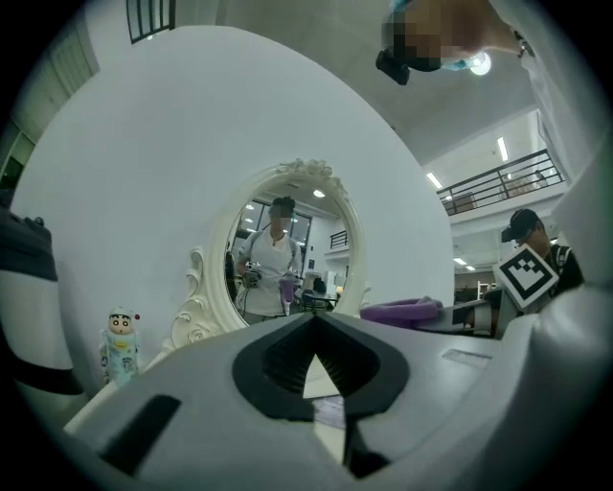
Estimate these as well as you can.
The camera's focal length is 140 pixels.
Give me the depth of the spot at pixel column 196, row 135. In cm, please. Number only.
36.6
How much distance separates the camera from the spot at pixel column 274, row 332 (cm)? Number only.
7.7
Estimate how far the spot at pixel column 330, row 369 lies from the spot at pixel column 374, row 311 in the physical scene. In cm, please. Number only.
11.9
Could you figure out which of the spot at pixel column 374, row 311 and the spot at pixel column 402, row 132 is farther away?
spot at pixel column 402, row 132
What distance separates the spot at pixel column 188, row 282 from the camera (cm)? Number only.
31.9
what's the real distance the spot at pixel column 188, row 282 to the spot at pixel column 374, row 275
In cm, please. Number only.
66.0
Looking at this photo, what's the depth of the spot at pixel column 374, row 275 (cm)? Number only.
58.1
